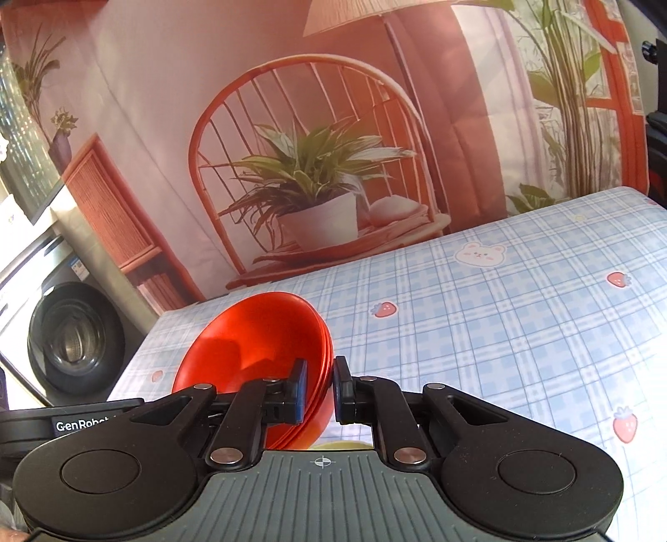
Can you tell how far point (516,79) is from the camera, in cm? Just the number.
33.1
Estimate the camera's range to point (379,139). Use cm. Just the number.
44.3
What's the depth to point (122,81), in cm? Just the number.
38.8
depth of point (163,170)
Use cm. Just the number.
50.5
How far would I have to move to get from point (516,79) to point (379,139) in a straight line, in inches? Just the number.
10.4
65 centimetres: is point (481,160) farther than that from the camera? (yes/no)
no
